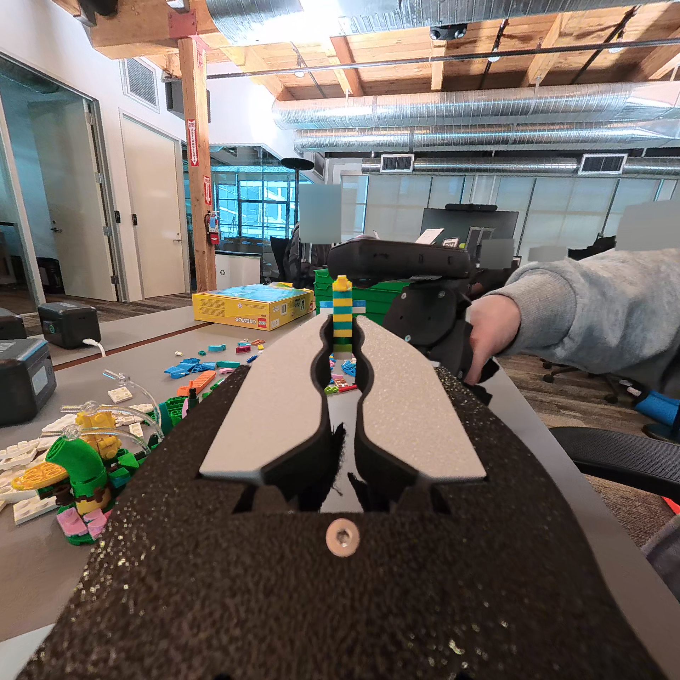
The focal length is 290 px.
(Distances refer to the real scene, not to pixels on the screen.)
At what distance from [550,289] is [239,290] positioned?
0.616 metres

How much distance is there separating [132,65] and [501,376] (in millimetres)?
5533

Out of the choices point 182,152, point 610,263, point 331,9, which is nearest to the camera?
point 610,263

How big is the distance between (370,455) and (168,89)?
19.538 feet

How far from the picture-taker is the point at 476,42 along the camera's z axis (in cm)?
346.0

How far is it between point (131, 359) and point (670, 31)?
580.6cm

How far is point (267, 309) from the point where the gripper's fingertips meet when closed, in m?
0.470

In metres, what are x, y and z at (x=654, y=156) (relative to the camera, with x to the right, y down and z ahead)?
(5.496, -3.214, 4.983)

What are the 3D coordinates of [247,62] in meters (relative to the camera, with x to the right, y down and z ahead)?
(-1.219, -3.652, 3.755)

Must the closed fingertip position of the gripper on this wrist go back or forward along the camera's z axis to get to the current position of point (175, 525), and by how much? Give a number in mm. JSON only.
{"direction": "back", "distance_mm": 89}

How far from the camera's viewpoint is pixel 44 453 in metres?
0.217

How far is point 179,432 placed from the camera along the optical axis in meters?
0.072

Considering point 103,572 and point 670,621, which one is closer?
point 103,572

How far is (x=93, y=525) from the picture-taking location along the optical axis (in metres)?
0.160

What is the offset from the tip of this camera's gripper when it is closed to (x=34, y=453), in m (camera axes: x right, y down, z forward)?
(-0.229, 0.095, 0.070)

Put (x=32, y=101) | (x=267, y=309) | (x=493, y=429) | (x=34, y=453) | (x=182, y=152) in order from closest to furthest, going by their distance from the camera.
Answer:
1. (x=493, y=429)
2. (x=34, y=453)
3. (x=267, y=309)
4. (x=32, y=101)
5. (x=182, y=152)

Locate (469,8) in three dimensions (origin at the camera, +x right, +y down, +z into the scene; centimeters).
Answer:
(91.1, -233.2, 200.8)

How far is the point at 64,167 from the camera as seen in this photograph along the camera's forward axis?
359.2 cm

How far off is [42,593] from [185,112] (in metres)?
4.282

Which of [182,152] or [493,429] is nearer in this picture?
[493,429]

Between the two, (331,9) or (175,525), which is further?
(331,9)

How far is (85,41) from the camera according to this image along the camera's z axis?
312.7 centimetres

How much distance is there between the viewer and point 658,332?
0.259m

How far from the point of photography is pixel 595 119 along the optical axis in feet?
12.242

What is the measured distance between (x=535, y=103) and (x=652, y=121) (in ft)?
5.805

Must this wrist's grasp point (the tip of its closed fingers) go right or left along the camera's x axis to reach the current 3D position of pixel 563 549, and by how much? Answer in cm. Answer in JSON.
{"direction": "right", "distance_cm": 4.0}

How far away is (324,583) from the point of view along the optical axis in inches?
1.74
